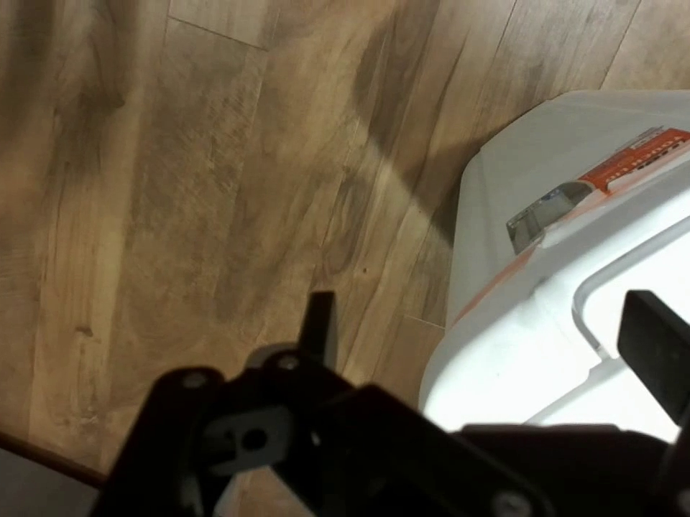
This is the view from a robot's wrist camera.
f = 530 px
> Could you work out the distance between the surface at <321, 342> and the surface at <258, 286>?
77.8 cm
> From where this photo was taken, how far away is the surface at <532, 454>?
8.8 cm
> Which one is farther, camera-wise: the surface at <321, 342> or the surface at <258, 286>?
the surface at <258, 286>
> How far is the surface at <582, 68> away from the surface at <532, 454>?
73.4 cm
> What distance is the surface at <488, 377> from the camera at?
23.3 cm
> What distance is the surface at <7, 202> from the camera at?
91.9 cm
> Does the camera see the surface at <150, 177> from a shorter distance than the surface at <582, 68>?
no
